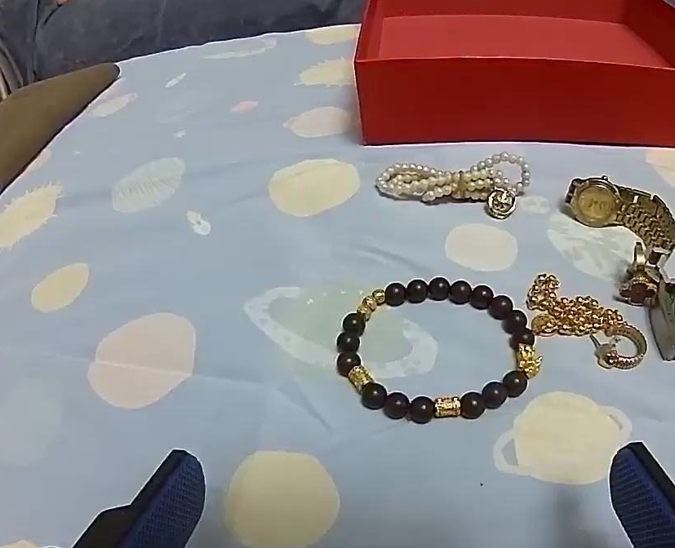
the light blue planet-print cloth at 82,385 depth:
181 mm
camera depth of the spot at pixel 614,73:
214 mm
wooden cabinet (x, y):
Not in frame
